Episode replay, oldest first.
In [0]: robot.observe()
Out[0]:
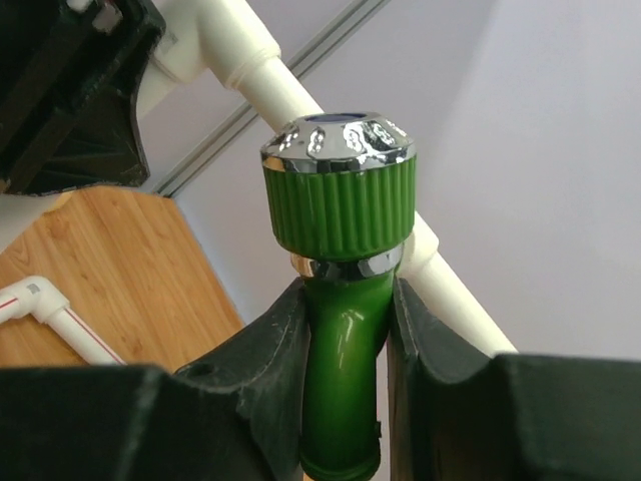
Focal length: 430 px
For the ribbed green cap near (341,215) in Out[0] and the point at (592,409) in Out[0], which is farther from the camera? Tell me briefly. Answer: The ribbed green cap near (341,215) in Out[0] is the more distant one.
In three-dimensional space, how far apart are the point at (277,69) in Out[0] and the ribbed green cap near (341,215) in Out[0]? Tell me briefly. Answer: They're about 13.3 cm apart.
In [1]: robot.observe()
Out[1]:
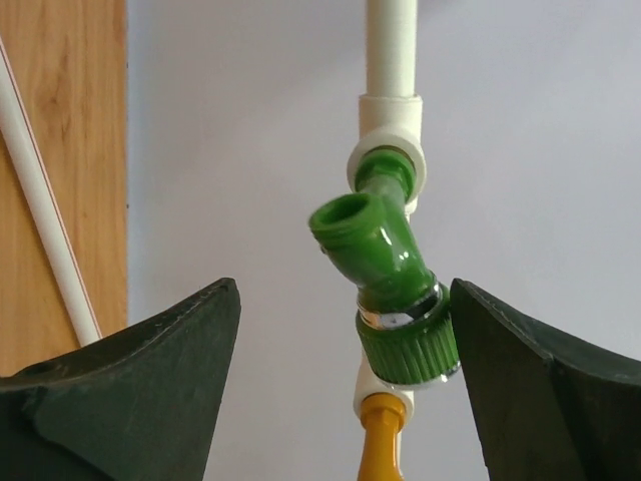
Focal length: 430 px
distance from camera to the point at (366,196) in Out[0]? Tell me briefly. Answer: Its depth is about 9.5 cm.
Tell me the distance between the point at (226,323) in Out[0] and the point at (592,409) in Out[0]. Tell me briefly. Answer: Somewhere around 74.6 cm.
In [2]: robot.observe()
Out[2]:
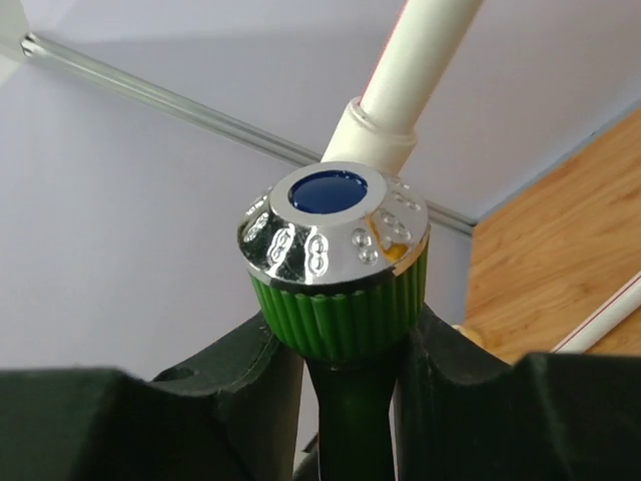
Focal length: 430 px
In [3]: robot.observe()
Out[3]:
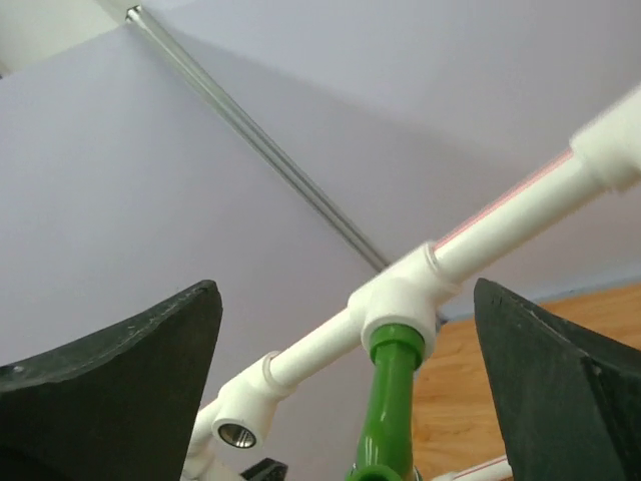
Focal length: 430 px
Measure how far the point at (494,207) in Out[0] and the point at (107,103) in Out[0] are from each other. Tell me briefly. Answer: About 59.7 cm apart.
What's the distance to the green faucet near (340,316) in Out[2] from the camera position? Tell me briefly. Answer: Maybe 8.9 cm.
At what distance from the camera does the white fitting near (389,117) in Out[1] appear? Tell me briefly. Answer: 21.8 cm from the camera.
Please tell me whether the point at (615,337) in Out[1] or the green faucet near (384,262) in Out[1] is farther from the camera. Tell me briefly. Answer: The point at (615,337) in Out[1] is more distant.
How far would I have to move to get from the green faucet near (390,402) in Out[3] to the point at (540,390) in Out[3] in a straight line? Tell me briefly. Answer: Approximately 9.2 cm.
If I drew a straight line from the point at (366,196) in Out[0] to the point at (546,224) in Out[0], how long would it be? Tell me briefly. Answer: Estimated: 63.0 cm.
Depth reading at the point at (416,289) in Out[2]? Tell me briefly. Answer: The depth is 9.4 cm.
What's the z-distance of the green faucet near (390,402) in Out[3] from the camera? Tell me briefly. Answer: The camera is 17.7 cm from the green faucet near (390,402) in Out[3].
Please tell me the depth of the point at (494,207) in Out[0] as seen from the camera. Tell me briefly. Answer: Roughly 65.9 cm.
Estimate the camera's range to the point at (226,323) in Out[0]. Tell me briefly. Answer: Close to 74.4 cm.
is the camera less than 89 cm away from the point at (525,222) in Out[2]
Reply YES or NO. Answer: YES
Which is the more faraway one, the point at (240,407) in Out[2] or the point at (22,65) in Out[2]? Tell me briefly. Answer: That's the point at (22,65) in Out[2].
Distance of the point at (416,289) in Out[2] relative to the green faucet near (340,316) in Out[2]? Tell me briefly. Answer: Around 1.9 cm.
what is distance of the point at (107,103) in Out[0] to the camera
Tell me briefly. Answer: 18.7 cm from the camera.
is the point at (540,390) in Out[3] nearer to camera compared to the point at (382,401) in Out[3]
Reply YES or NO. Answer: YES
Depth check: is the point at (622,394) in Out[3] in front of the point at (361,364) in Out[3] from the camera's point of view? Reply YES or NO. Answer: YES
